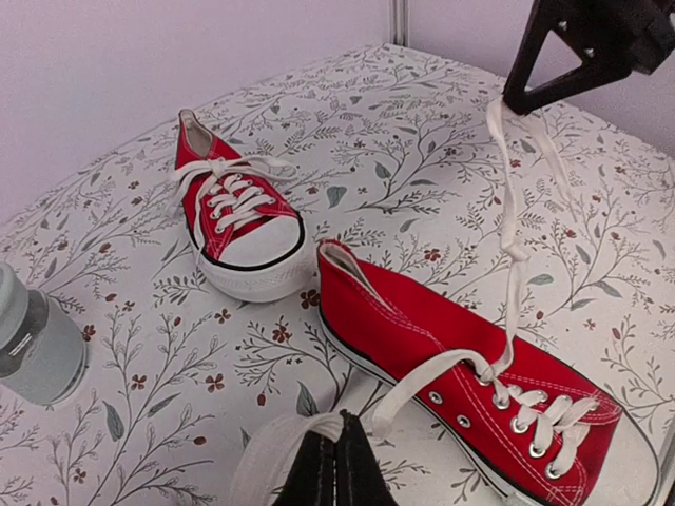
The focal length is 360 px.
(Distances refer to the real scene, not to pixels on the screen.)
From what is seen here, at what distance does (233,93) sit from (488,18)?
0.495m

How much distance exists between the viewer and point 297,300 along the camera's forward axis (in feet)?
0.873

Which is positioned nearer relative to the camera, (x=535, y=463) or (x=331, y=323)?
(x=535, y=463)

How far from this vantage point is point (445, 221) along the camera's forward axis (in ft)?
1.017

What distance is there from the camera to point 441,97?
488 millimetres

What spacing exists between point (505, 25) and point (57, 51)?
732 millimetres

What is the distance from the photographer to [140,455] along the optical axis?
0.186 m

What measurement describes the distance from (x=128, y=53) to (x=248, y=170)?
33.7 centimetres

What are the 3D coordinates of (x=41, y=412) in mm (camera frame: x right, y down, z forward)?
(-236, 133, 202)

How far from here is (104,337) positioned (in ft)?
0.823

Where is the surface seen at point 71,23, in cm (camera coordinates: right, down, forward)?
(-35.7, -30.4, 33.0)

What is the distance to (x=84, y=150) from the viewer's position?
44.4 centimetres

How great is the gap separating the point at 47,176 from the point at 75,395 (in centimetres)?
38.1

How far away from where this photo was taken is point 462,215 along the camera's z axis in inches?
12.38

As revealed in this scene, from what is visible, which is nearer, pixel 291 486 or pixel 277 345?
pixel 291 486

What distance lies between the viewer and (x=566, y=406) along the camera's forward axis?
15.1 centimetres

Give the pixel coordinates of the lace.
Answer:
(510,222)

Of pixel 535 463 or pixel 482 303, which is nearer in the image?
pixel 535 463
